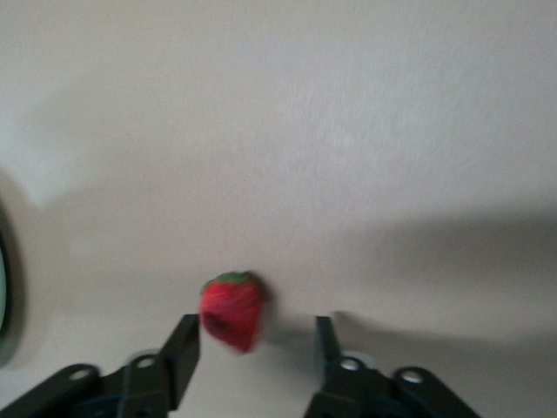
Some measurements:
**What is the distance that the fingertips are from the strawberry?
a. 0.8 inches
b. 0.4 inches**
a. 0.8 inches

